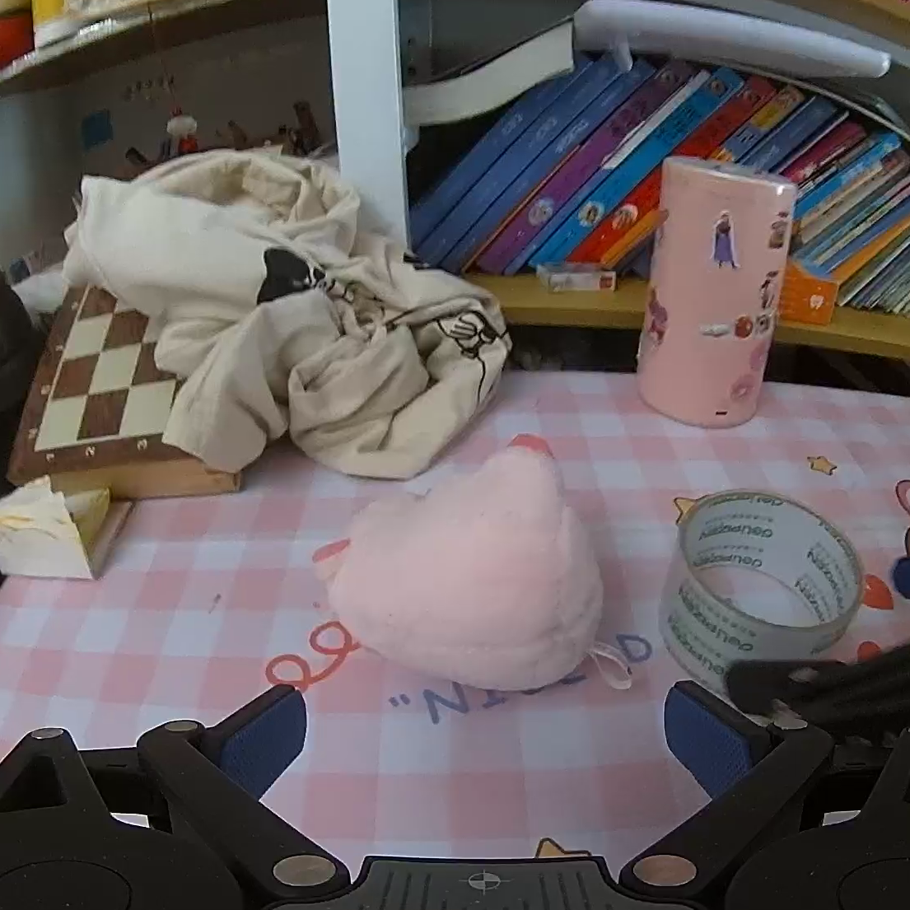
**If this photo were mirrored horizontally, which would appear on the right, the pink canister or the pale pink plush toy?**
the pale pink plush toy

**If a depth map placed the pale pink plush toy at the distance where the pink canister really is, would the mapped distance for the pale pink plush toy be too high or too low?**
too high

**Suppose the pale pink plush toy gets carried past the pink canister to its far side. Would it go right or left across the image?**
right

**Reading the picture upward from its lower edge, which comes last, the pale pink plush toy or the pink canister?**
the pink canister

